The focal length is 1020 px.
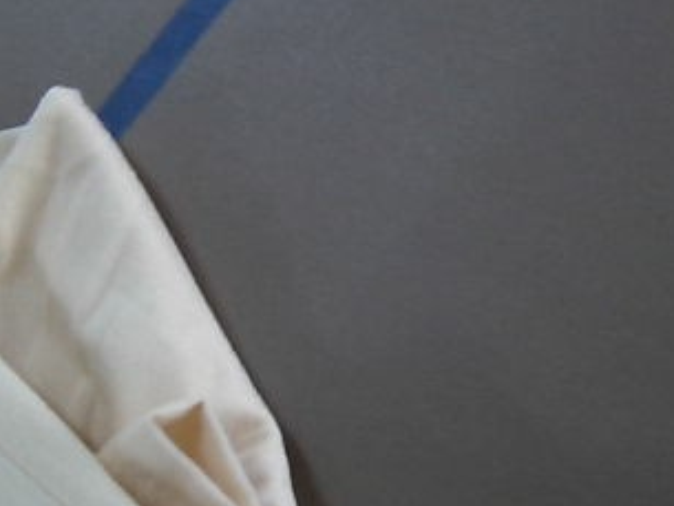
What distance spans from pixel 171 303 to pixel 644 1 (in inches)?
4.88

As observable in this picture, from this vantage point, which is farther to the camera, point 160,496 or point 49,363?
point 49,363

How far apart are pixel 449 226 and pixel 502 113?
0.092ft

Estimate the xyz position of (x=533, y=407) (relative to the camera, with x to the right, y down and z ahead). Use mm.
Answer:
(41, 33, 212)

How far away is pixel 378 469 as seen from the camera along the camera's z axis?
0.715 ft

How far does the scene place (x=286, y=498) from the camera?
8.50 inches

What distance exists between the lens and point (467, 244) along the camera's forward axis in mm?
224

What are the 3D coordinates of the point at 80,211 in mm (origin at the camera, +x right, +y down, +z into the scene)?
(-60, -10, 243)

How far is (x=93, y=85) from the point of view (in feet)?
0.859

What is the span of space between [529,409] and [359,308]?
4.4 cm

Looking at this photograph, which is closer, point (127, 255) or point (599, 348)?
point (599, 348)

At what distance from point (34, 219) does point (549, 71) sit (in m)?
0.124

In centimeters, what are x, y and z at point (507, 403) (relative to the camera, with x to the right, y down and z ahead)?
(3.6, 3.2, 21.3)

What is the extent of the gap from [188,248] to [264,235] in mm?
19

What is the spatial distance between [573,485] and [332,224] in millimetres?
79

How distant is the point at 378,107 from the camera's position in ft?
0.781

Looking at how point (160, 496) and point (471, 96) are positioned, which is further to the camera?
point (471, 96)

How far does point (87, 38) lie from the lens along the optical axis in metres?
0.266

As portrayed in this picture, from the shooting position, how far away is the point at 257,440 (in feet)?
0.719

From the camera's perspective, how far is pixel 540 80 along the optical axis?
0.748 ft

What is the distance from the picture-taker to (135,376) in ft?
0.741
